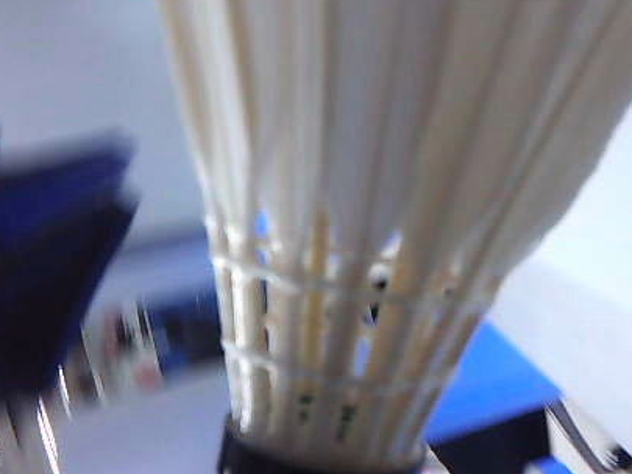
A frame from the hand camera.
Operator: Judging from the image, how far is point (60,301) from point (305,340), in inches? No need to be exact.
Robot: About 9 in
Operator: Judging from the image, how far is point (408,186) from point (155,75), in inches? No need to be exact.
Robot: About 26 in
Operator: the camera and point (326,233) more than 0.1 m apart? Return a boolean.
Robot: False
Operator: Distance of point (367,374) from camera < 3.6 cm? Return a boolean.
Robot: False
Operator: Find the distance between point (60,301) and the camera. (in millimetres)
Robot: About 273 mm
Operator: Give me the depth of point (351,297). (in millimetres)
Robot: About 73 mm
